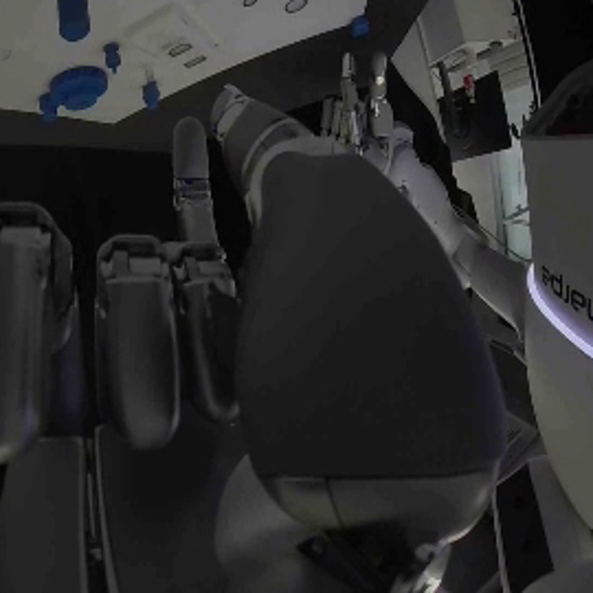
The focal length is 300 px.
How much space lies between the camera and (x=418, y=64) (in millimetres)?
1271

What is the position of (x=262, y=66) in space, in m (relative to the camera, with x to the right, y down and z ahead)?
(-0.042, -0.259, 0.363)

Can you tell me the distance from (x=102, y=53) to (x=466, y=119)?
1769 mm

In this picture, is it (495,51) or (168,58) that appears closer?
(168,58)

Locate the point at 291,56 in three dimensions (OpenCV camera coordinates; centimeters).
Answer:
(0.0, -26.4, 35.3)

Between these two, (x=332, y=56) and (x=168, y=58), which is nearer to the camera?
(x=168, y=58)

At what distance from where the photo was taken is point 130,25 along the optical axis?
165mm

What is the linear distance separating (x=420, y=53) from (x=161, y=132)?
1397 millimetres

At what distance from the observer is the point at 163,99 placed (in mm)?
354

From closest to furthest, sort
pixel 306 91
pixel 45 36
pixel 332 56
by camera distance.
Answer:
pixel 45 36
pixel 332 56
pixel 306 91

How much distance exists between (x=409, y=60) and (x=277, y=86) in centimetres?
118.4

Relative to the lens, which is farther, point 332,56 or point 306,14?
point 332,56

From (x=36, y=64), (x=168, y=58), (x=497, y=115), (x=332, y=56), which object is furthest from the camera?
(x=497, y=115)

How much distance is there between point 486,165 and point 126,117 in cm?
302.3

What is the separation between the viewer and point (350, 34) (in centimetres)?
32.6

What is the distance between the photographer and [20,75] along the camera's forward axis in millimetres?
146

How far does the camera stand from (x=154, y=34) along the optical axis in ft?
0.62

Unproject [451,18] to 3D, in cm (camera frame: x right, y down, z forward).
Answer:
(80.3, -99.3, 106.2)

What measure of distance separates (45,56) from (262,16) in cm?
19.8

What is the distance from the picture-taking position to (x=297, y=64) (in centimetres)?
39.3

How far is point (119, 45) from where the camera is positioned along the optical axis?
0.603 feet

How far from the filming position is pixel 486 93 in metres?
1.26

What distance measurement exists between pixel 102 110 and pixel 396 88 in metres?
1.33
